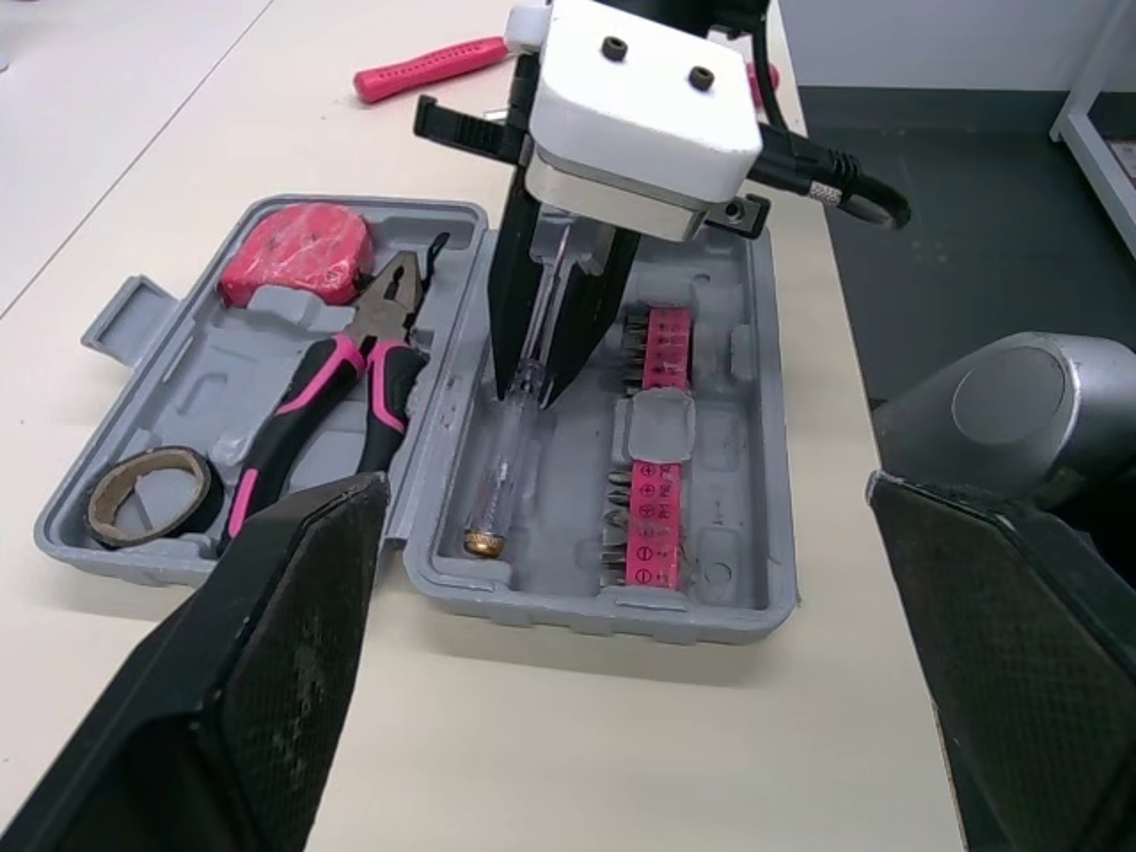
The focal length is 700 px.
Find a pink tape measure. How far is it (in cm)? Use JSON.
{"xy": [291, 254], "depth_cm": 31.7}
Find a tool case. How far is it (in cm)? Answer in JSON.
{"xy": [728, 355], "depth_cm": 27.8}
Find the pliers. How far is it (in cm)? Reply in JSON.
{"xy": [347, 389], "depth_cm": 27.9}
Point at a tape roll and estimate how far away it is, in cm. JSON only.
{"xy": [146, 494], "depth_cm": 25.3}
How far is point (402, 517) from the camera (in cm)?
23.1
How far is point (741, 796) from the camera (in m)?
0.190
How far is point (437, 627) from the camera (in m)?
0.222
